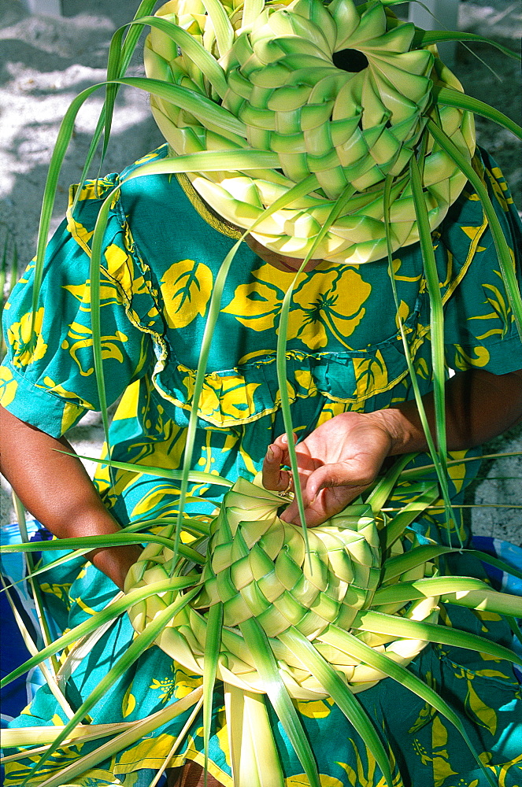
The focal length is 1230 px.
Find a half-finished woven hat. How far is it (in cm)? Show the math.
Pixel: (286, 592)
Edges: (127, 589), (437, 596)
Span in pixels = √((437 - 127)² + (596 - 589)²) = 310 px
Physical span ≈ 34.0 cm
Distance from the camera = focal length · physical span / span in pixels = 1230 · 34.0 / 310 = 134.9 cm
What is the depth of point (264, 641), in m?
1.32
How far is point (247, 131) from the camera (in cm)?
118.9
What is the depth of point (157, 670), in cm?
143.9
